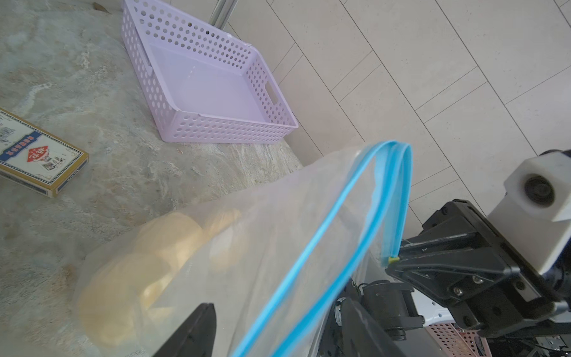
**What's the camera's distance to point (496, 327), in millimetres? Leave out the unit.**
165

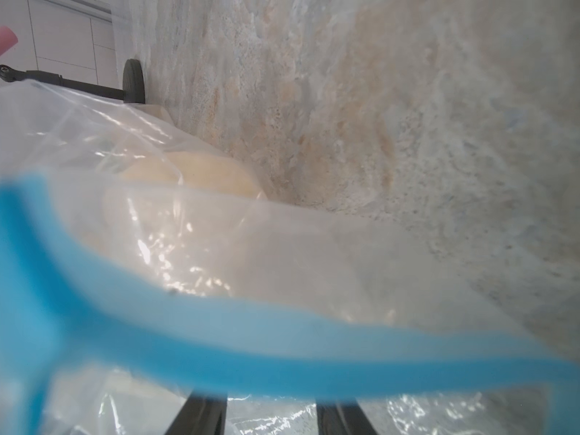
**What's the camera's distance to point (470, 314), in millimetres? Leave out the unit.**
88

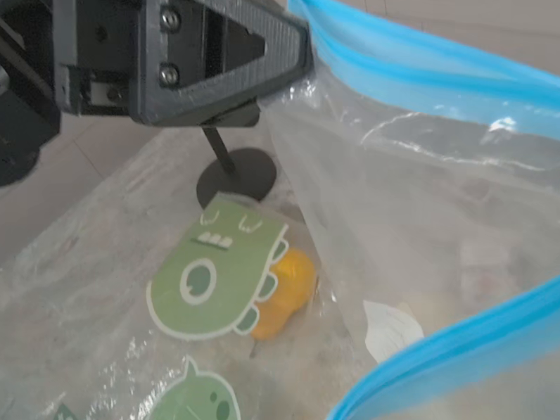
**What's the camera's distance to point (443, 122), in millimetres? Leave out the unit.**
140

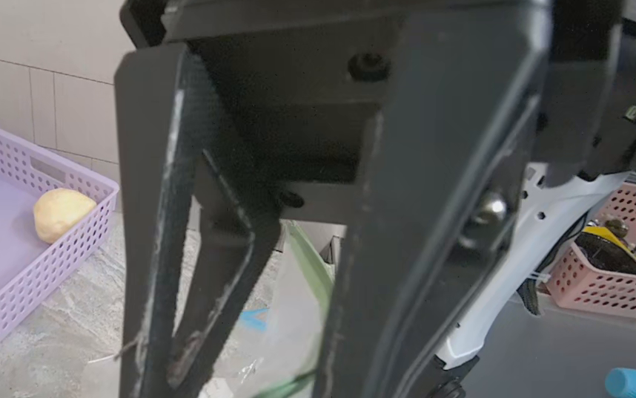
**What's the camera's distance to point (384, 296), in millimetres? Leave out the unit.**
82

